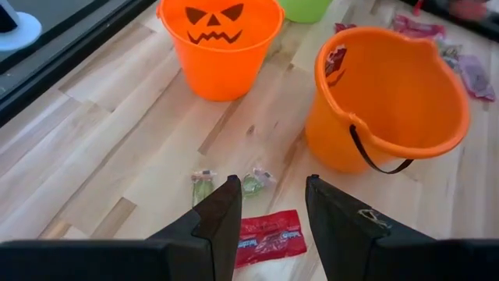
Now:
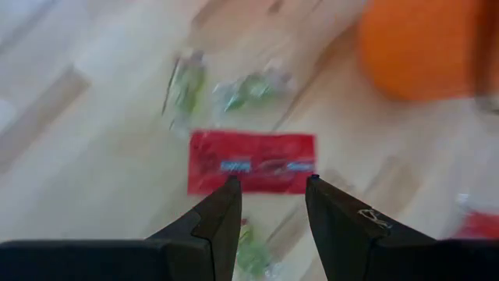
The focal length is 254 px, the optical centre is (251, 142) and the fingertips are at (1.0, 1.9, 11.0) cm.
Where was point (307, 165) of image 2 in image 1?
[295, 232]
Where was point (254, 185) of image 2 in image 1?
[262, 255]
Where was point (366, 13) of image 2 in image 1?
[309, 116]
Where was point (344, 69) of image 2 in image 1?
[303, 161]
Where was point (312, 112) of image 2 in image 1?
[289, 196]
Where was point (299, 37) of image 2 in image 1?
[269, 147]
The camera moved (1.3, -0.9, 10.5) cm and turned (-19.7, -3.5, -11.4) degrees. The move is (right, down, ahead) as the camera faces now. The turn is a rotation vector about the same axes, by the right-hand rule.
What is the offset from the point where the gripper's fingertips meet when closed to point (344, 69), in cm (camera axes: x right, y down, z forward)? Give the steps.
In image 1: (303, 161)
Lens distortion: small
With the camera's turn undone = (303, 161) rotated by (19.7, 3.5, 11.4) degrees = (325, 84)
Parallax in x = 325 − 344 = -19 px
Pixels from centre = 325 − 251 = 74 px
Depth = (focal length × move right − pixels from centre × move ahead) / parallax = (254 × 1.3 − 74 × 10.5) / (-19) = (330.2 − 777) / (-19) = -446.8 / (-19) = 23.5 cm
Right of the camera = (x − centre x) × depth / focal length = (344 − 251) × 23.5 / 254 = 8.6 cm
Down from the camera = (y − centre y) × depth / focal length = (69 − 142) × 23.5 / 254 = -6.8 cm
Offset = (right, down, depth) − fingertips = (8.6, -6.8, 23.5) − (1.0, 1.9, 11.0) = (7.6, -8.7, 12.5) cm
Would closing now pinch that exact spot? no
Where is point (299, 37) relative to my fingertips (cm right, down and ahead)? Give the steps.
In image 1: (269, 147)
Lens distortion: small
With the camera's turn undone = (269, 147) rotated by (19.7, 3.5, 11.4) degrees = (294, 62)
Parallax in y = 62 − 37 = 25 px
Pixels from centre = 62 − 142 = -80 px
Depth = (focal length × move down − pixels from centre × move ahead) / parallax = (254 × (-0.9) − (-80) × 10.5) / 25 = (-228.6 − (-840)) / 25 = 611.4 / 25 = 24.5 cm
Right of the camera = (x − centre x) × depth / focal length = (299 − 251) × 24.5 / 254 = 4.6 cm
Down from the camera = (y − centre y) × depth / focal length = (37 − 142) × 24.5 / 254 = -10.1 cm
Offset = (right, down, depth) − fingertips = (4.6, -10.1, 24.5) − (1.0, 1.9, 11.0) = (3.6, -12.0, 13.5) cm
Would closing now pinch that exact spot? no
